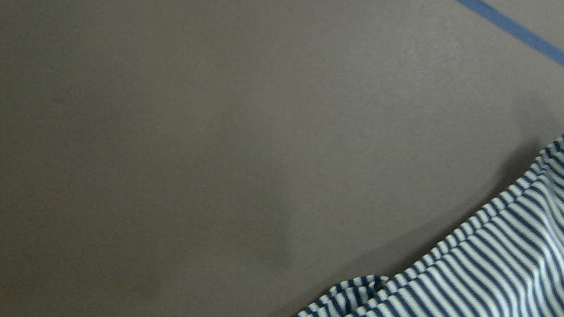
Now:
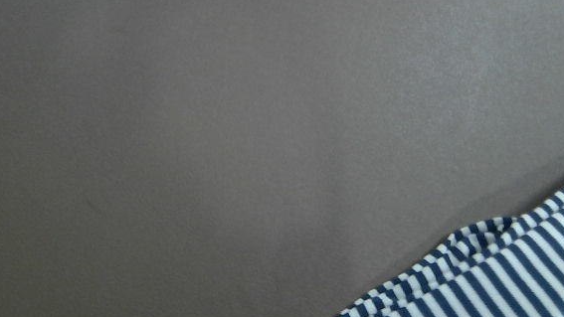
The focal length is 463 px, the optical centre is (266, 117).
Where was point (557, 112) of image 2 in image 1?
[430, 185]
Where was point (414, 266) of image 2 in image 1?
[300, 313]
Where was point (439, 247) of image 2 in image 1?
[322, 298]
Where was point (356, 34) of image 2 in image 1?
[270, 113]
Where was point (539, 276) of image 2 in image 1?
out of view
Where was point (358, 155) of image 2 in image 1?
[263, 219]
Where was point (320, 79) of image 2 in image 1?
[236, 153]
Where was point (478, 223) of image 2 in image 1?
[356, 278]
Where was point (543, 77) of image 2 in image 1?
[422, 154]
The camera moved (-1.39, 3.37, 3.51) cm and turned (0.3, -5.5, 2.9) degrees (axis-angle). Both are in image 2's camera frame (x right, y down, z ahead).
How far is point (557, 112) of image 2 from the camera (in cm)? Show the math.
Same point in image 1: (430, 185)
Lens distortion: small
Without the rotation = (430, 185) rotated by (-0.3, 5.5, -2.9) degrees = (486, 180)
Shift in x = 486 - 557 = -71 px
Pixels from centre = 486 - 266 = 220 px
Depth = (focal length × move right - pixels from centre × move ahead) / shift = (463 × (-1.39) - 220 × 3.51) / (-71) = (-643.57 - 772.2) / (-71) = -1415.77 / (-71) = 19.9 cm
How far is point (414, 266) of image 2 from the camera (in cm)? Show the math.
Same point in image 1: (300, 313)
Lens distortion: small
Without the rotation = (300, 313) rotated by (-0.3, 5.5, -2.9) degrees = (355, 315)
Shift in x = 355 - 414 = -59 px
Pixels from centre = 355 - 266 = 89 px
Depth = (focal length × move right - pixels from centre × move ahead) / shift = (463 × (-1.39) - 89 × 3.51) / (-59) = (-643.57 - 312.39) / (-59) = -955.96 / (-59) = 16.2 cm
